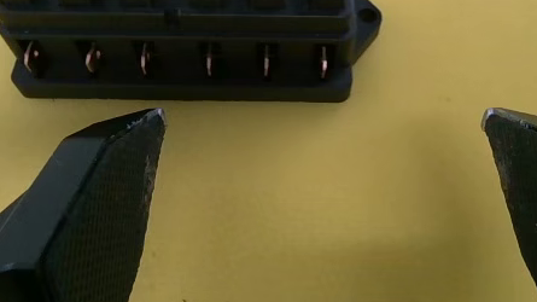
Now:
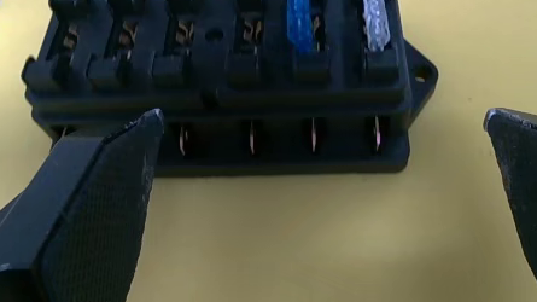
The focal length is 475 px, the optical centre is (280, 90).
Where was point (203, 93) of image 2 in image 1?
[165, 12]
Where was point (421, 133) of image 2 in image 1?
[366, 71]
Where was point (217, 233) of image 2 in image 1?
[172, 147]
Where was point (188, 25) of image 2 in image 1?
out of view
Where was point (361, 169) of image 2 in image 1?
[308, 96]
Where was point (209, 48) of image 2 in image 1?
out of view
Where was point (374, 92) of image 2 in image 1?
[322, 19]
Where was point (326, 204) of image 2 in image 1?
[275, 126]
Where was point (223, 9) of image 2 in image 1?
out of view
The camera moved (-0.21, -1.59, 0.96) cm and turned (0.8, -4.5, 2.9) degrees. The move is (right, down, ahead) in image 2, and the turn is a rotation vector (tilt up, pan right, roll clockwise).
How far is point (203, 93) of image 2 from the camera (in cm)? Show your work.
Match in image 1: (165, 12)
Lens distortion: small
Without the rotation = (165, 12) rotated by (-0.8, 4.5, -2.9) degrees = (200, 25)
Parallax in y = 25 - 93 = -68 px
Pixels from centre = 25 - 90 = -65 px
Depth = (focal length * move down - pixels from centre * move ahead) / parallax = (475 * (-1.59) - (-65) * 0.96) / (-68) = (-755.25 - (-62.4)) / (-68) = -692.85 / (-68) = 10.2 cm
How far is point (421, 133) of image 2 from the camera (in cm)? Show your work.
Match in image 1: (366, 71)
Lens distortion: small
Without the rotation = (366, 71) rotated by (-0.8, 4.5, -2.9) degrees = (404, 72)
Parallax in y = 72 - 133 = -61 px
Pixels from centre = 72 - 90 = -18 px
Depth = (focal length * move down - pixels from centre * move ahead) / parallax = (475 * (-1.59) - (-18) * 0.96) / (-61) = (-755.25 - (-17.28)) / (-61) = -737.97 / (-61) = 12.1 cm
